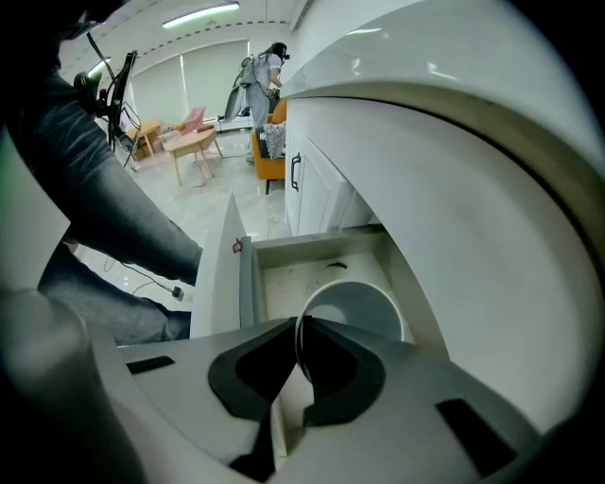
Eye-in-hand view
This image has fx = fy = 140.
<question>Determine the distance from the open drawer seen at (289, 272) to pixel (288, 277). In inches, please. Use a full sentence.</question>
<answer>The vector from the open drawer seen at (289, 272) to pixel (288, 277) has a length of 0.3 inches.</answer>
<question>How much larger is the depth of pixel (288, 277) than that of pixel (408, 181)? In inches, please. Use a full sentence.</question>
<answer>How much farther pixel (288, 277) is than pixel (408, 181) from the camera: 5.5 inches.</answer>
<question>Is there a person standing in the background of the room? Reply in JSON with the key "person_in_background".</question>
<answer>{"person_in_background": true}</answer>
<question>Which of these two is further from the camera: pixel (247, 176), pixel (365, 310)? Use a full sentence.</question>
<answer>Of the pair pixel (247, 176) and pixel (365, 310), the one farther out is pixel (247, 176).</answer>
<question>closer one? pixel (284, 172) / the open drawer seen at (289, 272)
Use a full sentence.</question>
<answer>Weighing pixel (284, 172) against the open drawer seen at (289, 272) for camera distance, the nearer is the open drawer seen at (289, 272).</answer>
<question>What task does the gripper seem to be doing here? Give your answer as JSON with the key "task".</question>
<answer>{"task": "placing a cup-like container into a drawer or taking it out"}</answer>
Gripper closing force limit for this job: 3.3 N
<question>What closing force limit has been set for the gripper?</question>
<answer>The gripper's closing force limit is set to 3.3 N.</answer>
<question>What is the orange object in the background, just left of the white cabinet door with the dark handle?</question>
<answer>An orange chair</answer>
